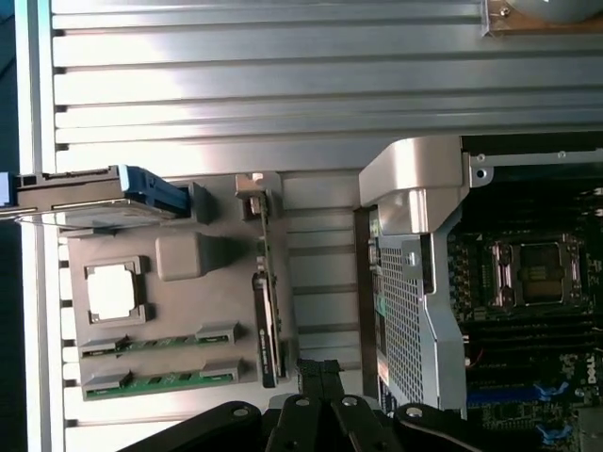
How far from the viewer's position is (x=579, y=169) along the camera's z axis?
12.61 inches

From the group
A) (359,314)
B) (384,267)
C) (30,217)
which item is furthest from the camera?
(359,314)

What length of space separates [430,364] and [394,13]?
0.361 meters

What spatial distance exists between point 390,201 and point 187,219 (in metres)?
0.180

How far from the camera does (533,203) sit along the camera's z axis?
0.368 metres

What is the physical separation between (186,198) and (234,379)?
0.174m

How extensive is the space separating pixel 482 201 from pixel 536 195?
56 millimetres

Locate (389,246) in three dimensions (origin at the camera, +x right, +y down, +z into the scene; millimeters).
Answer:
(71, 13, 299)

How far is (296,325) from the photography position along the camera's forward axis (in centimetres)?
37.5

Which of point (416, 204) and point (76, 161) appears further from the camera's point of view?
point (76, 161)

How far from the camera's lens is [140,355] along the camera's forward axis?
365 millimetres

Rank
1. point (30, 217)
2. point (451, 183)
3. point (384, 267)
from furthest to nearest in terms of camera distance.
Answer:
point (384, 267)
point (30, 217)
point (451, 183)

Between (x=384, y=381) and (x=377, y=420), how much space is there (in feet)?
0.860

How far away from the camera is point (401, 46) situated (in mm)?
395

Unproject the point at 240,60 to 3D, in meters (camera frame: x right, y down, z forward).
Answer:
(-0.063, -0.179, 0.390)

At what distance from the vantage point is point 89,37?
386 millimetres

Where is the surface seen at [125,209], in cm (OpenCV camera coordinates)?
(-12.0, -1.4, 25.2)

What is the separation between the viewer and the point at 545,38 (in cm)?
40.0

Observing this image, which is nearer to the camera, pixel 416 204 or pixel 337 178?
pixel 416 204

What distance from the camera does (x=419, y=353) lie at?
0.240m

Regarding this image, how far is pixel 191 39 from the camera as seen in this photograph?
1.277 feet

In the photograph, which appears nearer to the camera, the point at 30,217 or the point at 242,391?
the point at 30,217

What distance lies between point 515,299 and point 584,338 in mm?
83
